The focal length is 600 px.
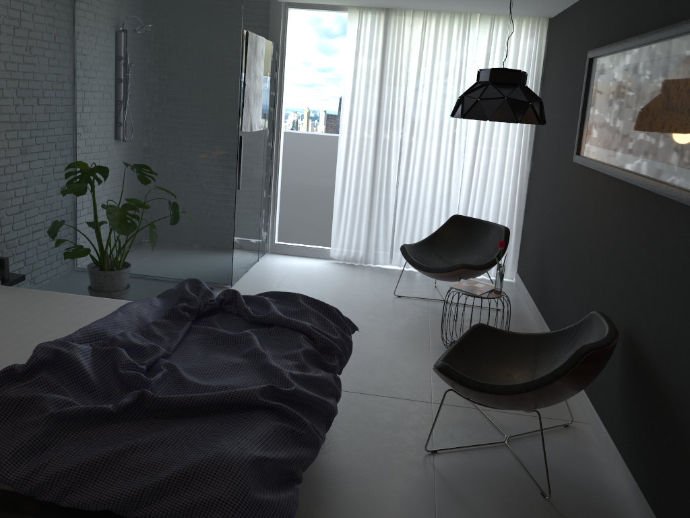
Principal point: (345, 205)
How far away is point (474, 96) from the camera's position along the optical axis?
12.0 ft

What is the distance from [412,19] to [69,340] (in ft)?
14.1

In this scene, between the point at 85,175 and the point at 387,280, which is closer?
the point at 85,175

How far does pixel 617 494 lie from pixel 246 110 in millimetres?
3672

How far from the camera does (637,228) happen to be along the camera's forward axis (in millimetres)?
2846

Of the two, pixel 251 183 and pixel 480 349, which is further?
pixel 251 183

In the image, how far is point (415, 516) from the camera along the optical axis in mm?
2410

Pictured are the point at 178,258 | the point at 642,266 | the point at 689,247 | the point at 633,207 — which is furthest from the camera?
the point at 178,258

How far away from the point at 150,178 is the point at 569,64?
11.3 feet

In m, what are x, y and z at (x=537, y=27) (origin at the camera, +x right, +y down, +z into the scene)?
(1.75, -1.62, 5.42)

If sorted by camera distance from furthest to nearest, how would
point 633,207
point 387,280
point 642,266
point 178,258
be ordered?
point 387,280 → point 178,258 → point 633,207 → point 642,266

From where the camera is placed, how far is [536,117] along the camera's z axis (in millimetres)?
3605

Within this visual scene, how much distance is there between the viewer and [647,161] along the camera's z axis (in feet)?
9.17

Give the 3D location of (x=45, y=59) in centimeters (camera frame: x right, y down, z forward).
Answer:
(-226, -110, 448)

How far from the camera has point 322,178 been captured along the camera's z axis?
19.8ft

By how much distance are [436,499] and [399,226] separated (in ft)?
11.5

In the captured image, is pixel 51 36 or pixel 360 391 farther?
pixel 51 36

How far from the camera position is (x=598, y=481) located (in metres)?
2.73

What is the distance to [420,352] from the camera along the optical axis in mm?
4001

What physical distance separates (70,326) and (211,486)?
1.50 meters

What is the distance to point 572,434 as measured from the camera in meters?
3.12

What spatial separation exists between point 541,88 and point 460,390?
360 centimetres

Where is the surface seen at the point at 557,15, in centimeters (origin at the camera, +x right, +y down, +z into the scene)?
(182, -163, 510)
